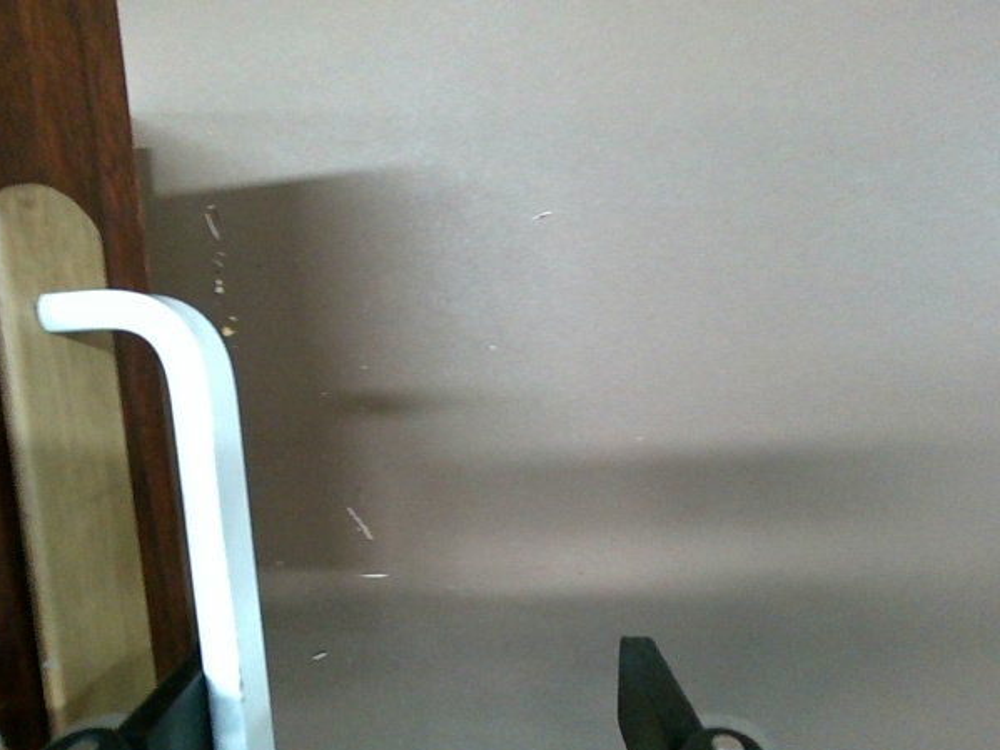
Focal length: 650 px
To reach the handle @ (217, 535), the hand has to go left.
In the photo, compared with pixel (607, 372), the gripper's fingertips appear lower.
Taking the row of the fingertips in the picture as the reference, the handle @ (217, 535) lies above it.
